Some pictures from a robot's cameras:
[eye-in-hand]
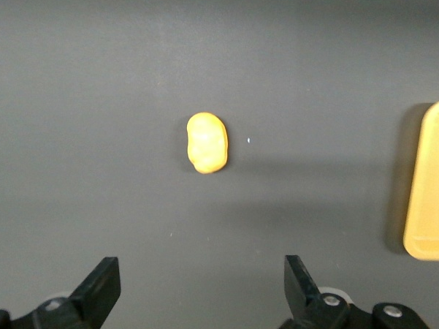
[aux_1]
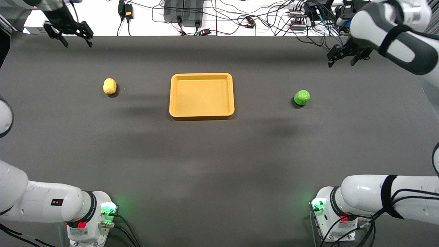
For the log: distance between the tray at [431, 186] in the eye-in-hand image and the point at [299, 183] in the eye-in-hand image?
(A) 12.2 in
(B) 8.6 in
B
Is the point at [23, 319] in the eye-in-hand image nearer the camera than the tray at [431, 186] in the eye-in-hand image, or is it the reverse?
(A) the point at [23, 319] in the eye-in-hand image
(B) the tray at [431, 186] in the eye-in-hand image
A
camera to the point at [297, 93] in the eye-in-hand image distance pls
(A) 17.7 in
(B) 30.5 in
A
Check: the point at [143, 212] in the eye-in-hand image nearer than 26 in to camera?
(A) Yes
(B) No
A
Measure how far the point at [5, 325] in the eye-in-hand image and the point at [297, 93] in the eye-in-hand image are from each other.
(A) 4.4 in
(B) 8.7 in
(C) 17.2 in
C
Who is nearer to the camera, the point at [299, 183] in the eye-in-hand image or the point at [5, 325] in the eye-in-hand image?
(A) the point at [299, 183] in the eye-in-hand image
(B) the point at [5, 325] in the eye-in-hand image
B
